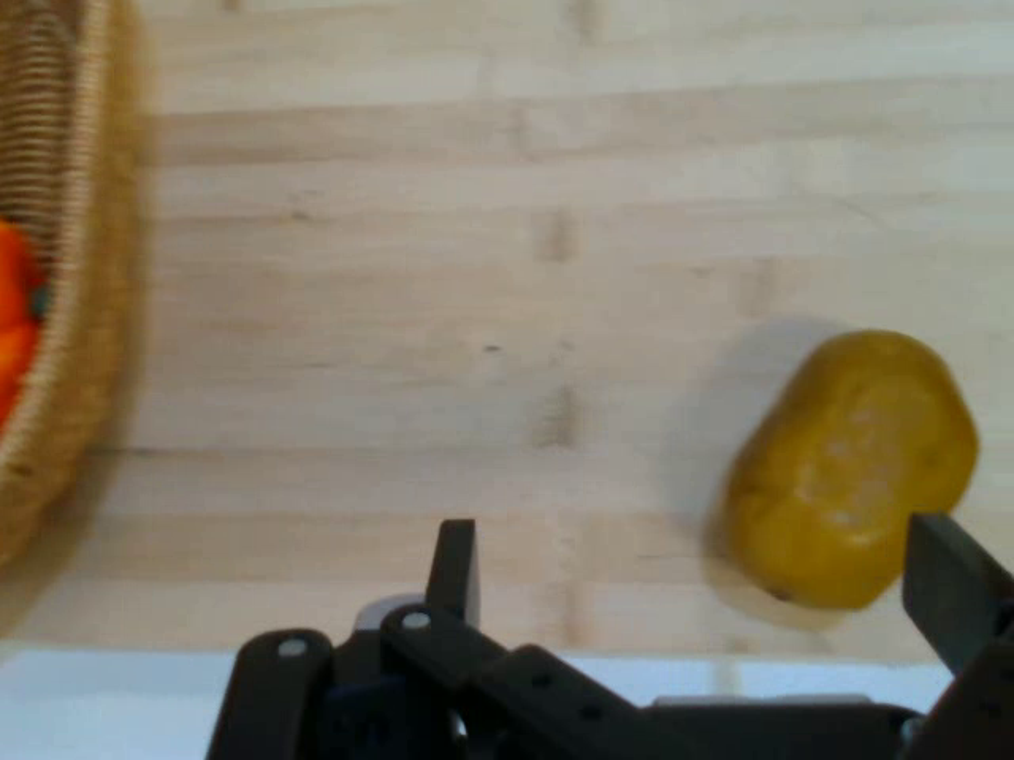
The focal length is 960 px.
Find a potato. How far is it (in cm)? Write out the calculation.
Position in the image: (867, 442)
Edge pixels: (765, 586), (937, 357)
Size in pixels = sqrt((937 - 765)^2 + (586 - 357)^2) = 286 px
True size ≈ 8.7 cm
Depth = focal length * true size / size in pixels = 960 * 8.7 / 286 = 29.2 cm
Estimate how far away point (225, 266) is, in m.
0.38
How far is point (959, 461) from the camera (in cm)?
28.3
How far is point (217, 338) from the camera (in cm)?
37.4
